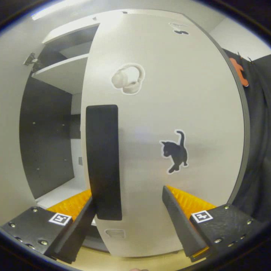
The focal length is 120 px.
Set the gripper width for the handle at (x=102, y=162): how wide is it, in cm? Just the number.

3.2

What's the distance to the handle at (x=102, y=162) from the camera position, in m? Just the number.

0.112

